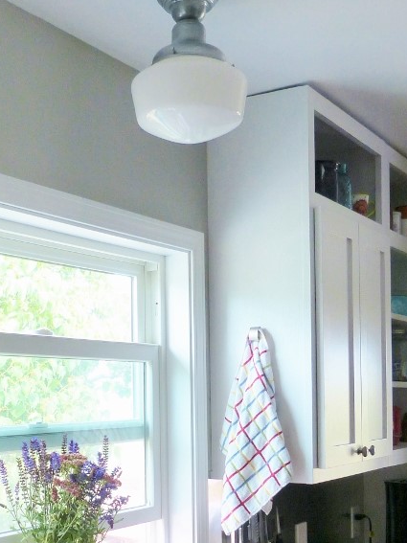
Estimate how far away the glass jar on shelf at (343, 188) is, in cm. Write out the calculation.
Edge pixels: (344, 162), (344, 206)
Real size ≈ 13.5 cm
Apparent size = 206 − 162 = 44 px
Focal length ≈ 840 px
Distance = focal length × real size / apparent size = 840 × 13.5 / 44 = 257.7 cm
